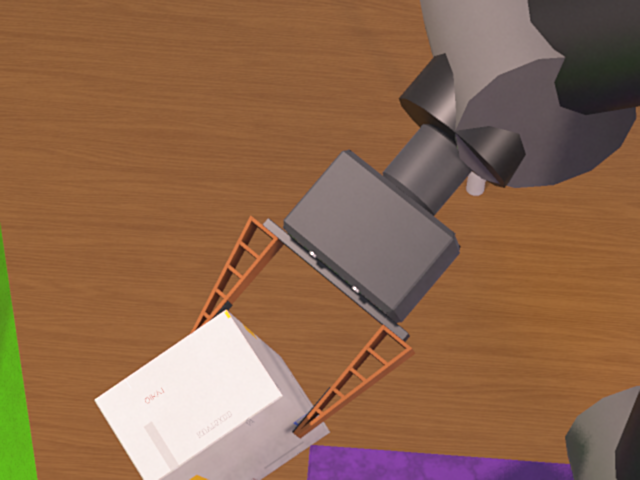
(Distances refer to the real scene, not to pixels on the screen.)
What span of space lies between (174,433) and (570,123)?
0.296m

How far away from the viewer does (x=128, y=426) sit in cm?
100.9

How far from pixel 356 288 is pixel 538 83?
0.161 metres

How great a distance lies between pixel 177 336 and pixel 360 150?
0.478 metres

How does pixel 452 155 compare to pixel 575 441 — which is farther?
pixel 575 441

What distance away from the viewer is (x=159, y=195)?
2846 millimetres

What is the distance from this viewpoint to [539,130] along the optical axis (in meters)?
1.070

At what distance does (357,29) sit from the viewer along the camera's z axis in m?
3.120

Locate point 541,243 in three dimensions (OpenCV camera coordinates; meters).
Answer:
(0.344, 0.005, 2.808)

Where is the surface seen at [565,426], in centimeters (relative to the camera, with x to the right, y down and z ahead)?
(35.0, 26.6, 257.9)

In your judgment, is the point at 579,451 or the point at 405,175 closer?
the point at 405,175

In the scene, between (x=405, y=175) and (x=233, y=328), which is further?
(x=405, y=175)

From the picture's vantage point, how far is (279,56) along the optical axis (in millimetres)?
3068

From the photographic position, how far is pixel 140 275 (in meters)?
2.736

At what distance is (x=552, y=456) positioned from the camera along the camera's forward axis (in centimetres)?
254.3

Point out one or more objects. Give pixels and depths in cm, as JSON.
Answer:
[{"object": "box", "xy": [211, 408], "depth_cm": 100.3}]

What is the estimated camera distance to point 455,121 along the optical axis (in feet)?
3.478

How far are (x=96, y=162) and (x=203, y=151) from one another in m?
0.172
